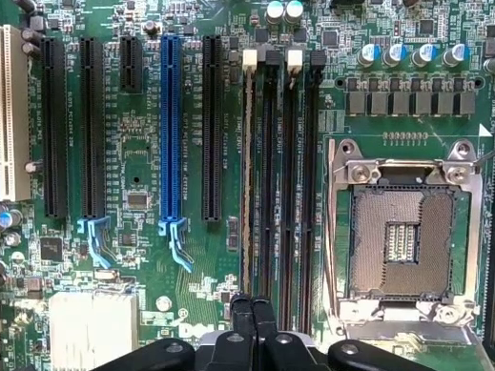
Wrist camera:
Would the centre of the photo get closer to the motherboard at <141, 182> if the motherboard at <141, 182> were nudged slightly leftward?

no

If the hand sits mid-frame, which side of it, right or left, has more room to spare because of the CPU socket?

left

If this photo were rotated 180 degrees, would the CPU socket end up right of centre?

no

